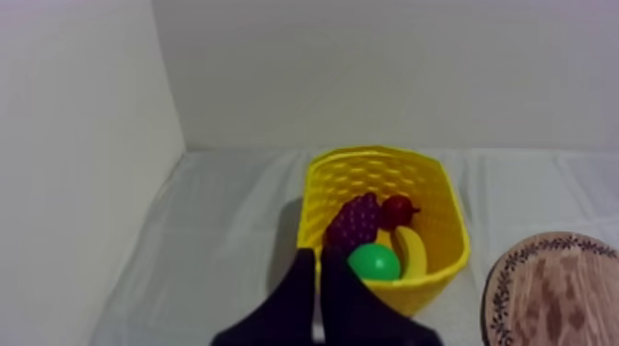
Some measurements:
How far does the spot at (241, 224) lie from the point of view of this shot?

0.556 meters

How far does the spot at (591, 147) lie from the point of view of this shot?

0.609 meters

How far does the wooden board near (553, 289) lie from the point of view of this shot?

0.386 meters

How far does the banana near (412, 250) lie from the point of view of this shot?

0.442 meters

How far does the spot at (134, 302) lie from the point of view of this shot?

0.448 meters

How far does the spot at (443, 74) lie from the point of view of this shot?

0.589 meters

